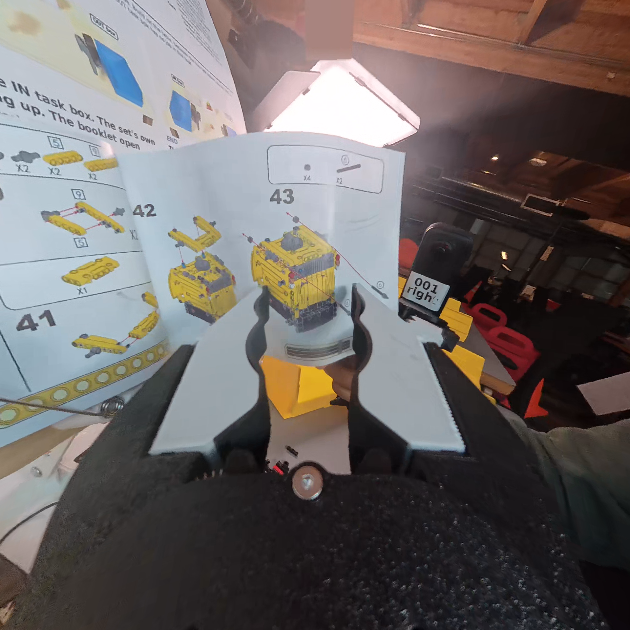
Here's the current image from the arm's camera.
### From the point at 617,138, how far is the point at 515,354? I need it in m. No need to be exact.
about 3.67 metres

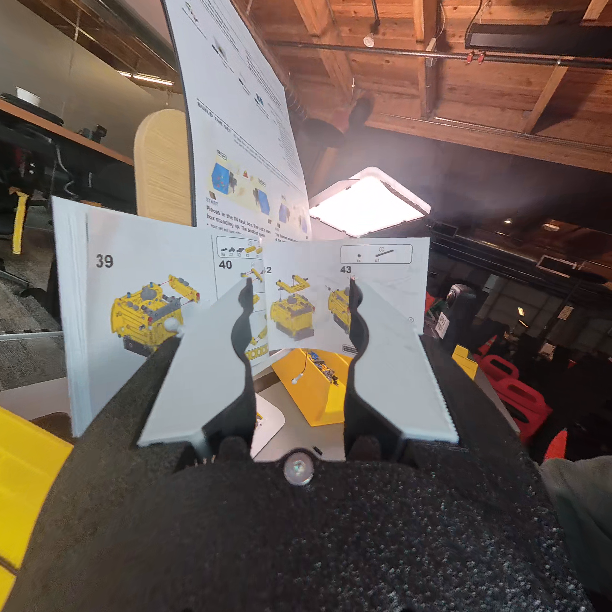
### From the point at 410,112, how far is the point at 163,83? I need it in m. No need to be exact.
about 3.56 metres

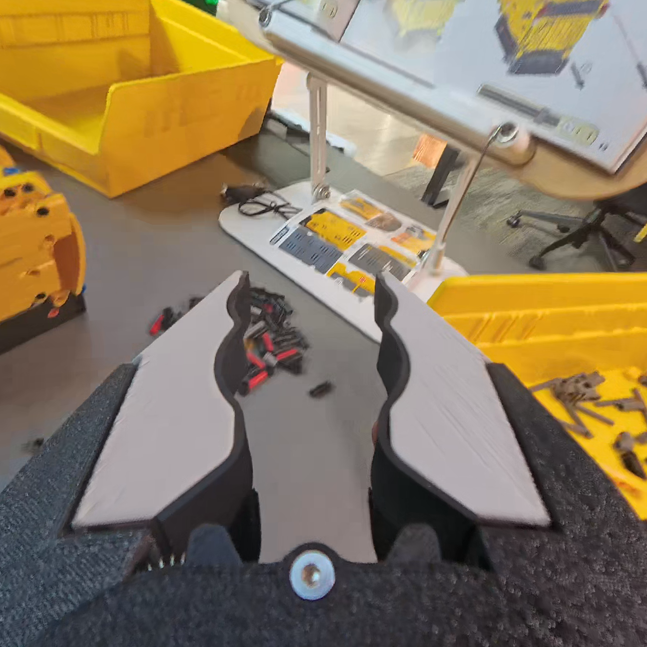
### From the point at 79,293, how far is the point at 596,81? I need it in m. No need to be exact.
about 0.31 metres

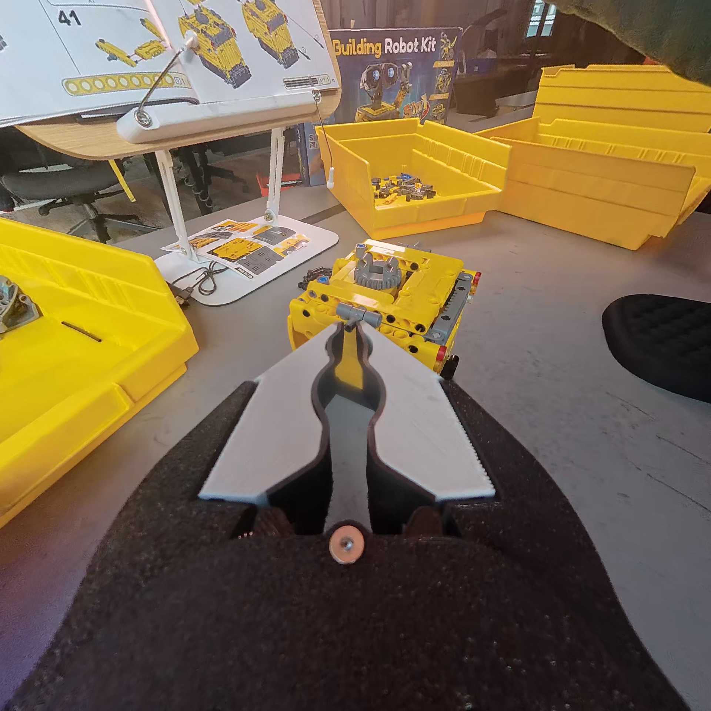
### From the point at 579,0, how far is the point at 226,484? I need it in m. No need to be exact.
about 0.46 metres

